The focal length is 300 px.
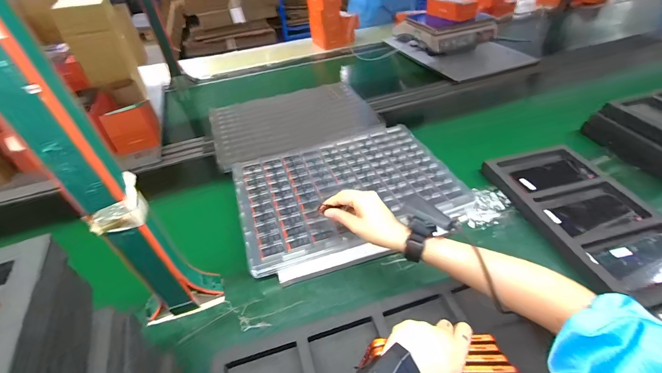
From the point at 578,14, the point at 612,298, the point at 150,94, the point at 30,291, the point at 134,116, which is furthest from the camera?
the point at 578,14

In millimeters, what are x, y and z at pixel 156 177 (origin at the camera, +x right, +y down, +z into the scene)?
(-746, -40, 1284)

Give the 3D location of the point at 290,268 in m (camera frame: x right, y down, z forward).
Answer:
(-0.071, 0.144, 0.527)

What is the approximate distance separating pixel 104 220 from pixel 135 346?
0.465 ft

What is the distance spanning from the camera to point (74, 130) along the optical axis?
0.28 metres

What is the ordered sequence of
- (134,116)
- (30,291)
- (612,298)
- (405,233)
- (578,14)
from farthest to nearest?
(578,14) → (134,116) → (405,233) → (612,298) → (30,291)

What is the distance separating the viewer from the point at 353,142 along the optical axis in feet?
2.52

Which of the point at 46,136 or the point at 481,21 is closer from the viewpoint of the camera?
the point at 46,136

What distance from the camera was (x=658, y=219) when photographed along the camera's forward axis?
570 mm

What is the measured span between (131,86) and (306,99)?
0.53 metres

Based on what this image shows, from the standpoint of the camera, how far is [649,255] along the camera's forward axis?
20.66 inches

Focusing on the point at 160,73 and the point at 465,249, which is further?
the point at 160,73

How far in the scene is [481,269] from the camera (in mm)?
393

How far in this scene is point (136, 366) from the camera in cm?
31.7

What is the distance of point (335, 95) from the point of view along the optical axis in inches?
36.06

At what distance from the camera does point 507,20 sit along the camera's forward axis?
1775 millimetres

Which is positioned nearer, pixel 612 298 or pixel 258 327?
pixel 612 298

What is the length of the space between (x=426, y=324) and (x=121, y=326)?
0.34 m

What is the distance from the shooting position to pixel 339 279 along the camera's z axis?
0.53 m

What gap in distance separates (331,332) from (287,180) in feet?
1.09

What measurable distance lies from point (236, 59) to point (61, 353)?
149.5 cm

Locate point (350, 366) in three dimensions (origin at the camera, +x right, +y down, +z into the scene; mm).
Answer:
(27, 251, 419)

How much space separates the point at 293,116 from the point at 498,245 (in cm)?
64.1
